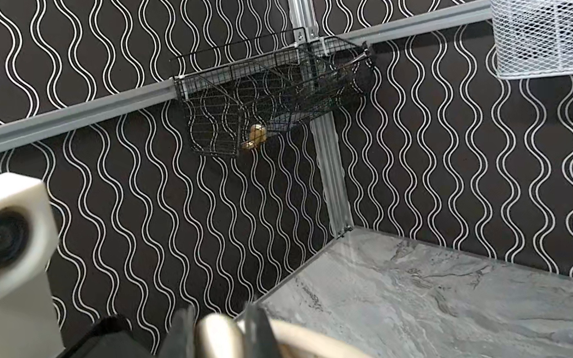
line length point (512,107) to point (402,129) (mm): 184
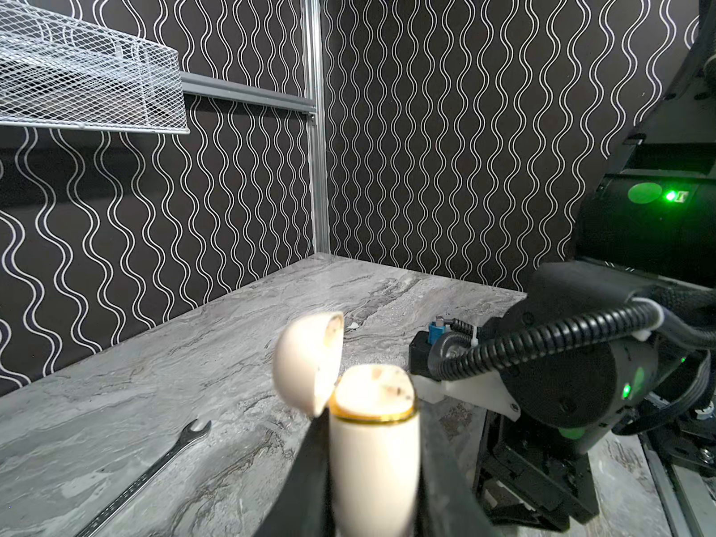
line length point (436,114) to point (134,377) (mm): 729
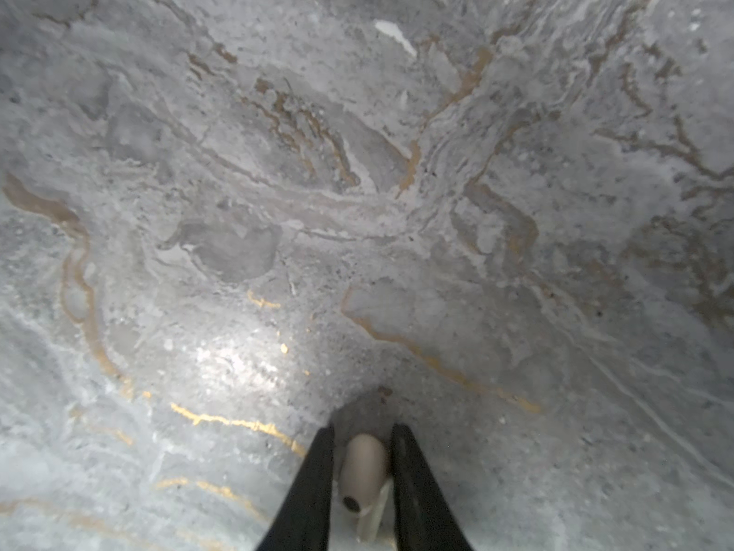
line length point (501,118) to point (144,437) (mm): 145
